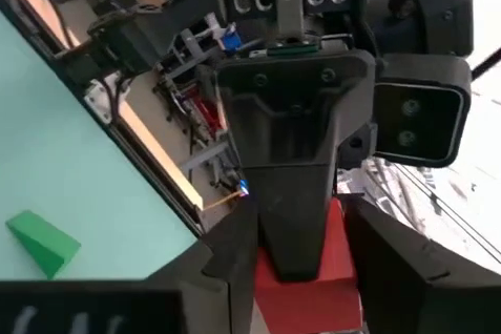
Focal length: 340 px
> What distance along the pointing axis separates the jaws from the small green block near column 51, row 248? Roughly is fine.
Roughly 146 millimetres.
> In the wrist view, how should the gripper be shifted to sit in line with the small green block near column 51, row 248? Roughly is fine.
The move is 197 millimetres left and 124 millimetres down.
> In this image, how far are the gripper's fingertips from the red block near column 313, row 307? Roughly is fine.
approx 29 millimetres
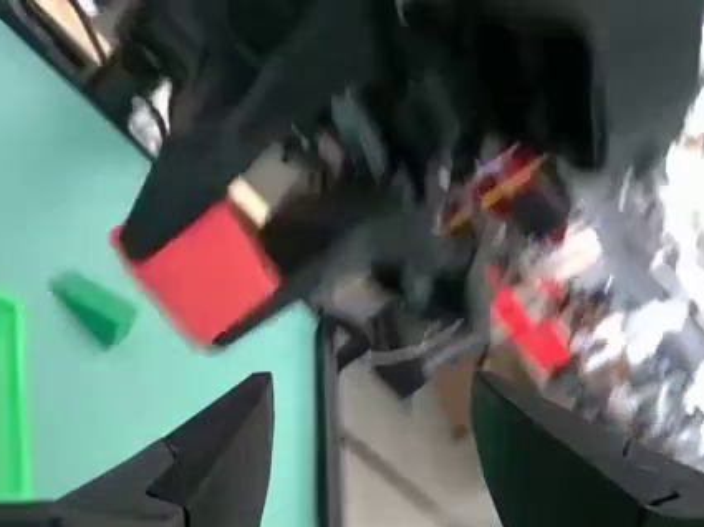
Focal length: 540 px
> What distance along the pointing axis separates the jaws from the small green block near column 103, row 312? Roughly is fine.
Roughly 252 millimetres.
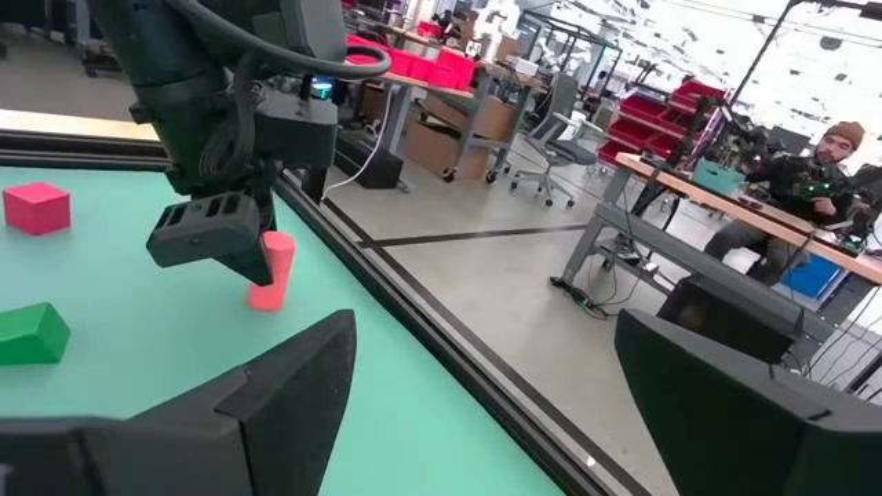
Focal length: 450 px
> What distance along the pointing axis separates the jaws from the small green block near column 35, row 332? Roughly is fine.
Roughly 117 millimetres.
